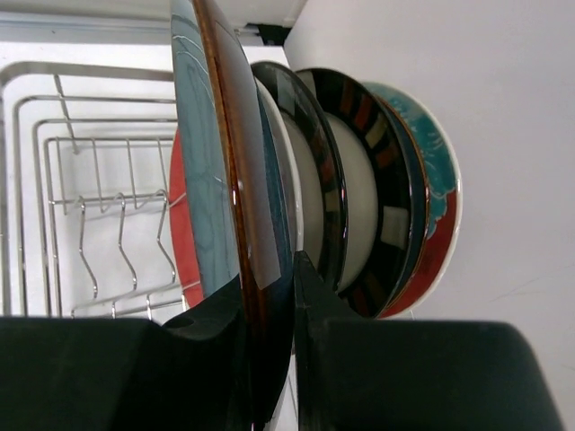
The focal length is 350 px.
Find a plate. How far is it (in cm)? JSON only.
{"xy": [324, 195], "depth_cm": 21.6}
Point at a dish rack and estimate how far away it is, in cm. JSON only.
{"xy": [86, 134], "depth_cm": 36.1}
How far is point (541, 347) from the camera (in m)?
0.292
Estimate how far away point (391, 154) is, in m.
0.231
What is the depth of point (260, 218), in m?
0.097
